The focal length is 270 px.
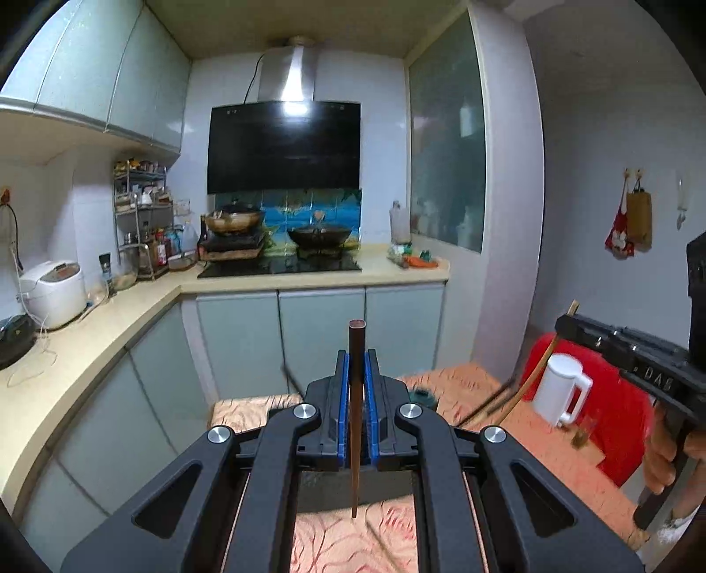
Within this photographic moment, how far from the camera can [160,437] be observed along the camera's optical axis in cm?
65.7

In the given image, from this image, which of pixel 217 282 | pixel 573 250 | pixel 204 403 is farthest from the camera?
pixel 573 250

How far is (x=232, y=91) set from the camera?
3.855 feet

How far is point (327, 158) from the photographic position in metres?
1.347

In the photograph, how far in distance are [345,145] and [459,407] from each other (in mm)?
1364

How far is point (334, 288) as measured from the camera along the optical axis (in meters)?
1.124

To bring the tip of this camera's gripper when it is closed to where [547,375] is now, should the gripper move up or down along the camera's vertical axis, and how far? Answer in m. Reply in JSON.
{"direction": "down", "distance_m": 0.228}

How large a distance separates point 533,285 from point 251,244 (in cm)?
125.5

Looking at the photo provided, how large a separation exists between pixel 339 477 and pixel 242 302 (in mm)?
923

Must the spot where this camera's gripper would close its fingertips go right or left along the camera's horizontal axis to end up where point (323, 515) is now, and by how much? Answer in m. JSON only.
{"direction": "left", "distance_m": 0.040}

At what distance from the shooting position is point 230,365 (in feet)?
3.741

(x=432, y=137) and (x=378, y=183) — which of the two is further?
(x=378, y=183)

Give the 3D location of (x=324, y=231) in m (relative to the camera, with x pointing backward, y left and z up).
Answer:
(-1.175, 0.124, 0.271)

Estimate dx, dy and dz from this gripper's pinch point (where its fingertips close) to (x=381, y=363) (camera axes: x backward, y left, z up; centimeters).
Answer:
(-115.5, -14.4, -31.0)

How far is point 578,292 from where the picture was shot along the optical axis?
1582 mm

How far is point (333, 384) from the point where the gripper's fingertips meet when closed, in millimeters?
34

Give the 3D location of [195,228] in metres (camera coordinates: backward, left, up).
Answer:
(-1.393, 0.931, 0.381)

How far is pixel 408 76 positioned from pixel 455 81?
2.078 ft

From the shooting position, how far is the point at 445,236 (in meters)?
1.221

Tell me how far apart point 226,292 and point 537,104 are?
1.553m

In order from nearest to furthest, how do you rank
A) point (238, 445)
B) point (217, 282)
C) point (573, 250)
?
1. point (238, 445)
2. point (217, 282)
3. point (573, 250)

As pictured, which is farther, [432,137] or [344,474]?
[432,137]

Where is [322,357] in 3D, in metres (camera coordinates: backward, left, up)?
(-1.209, 0.136, -0.293)

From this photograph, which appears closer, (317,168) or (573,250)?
(317,168)

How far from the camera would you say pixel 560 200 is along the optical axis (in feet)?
5.369

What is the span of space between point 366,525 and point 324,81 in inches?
74.61

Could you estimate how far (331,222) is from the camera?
61.93 inches
